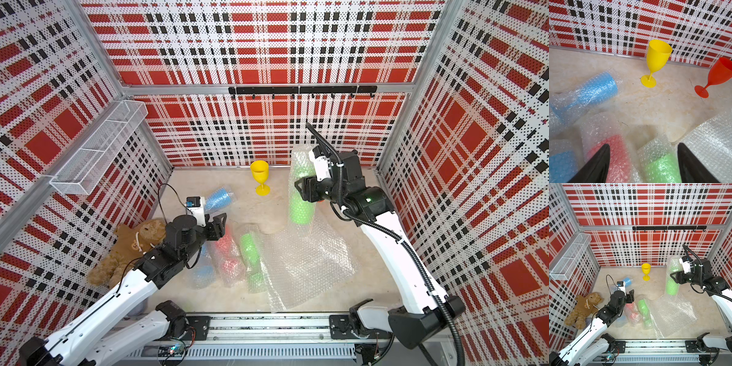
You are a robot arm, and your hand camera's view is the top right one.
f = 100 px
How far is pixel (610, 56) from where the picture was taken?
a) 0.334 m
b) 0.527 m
b
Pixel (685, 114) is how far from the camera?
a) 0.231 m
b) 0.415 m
b
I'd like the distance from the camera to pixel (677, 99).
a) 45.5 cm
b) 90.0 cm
a
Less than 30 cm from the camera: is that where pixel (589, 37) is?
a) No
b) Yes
a
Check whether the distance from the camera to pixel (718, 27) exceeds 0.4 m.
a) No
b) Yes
b
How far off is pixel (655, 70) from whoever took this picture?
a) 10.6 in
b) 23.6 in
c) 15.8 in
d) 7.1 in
c
